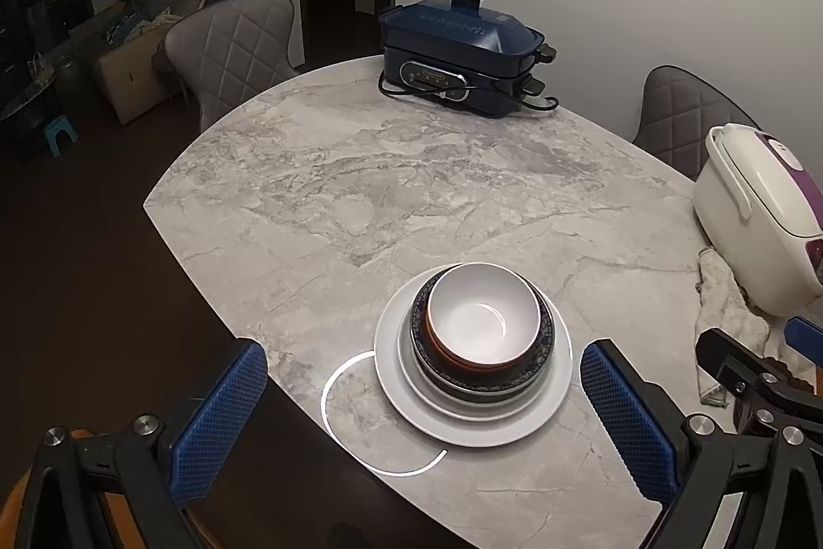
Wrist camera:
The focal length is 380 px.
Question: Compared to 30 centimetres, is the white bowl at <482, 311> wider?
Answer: No.

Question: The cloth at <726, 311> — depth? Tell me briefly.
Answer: 49.1 centimetres from the camera.

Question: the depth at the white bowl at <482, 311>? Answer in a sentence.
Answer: The depth is 43.8 centimetres.

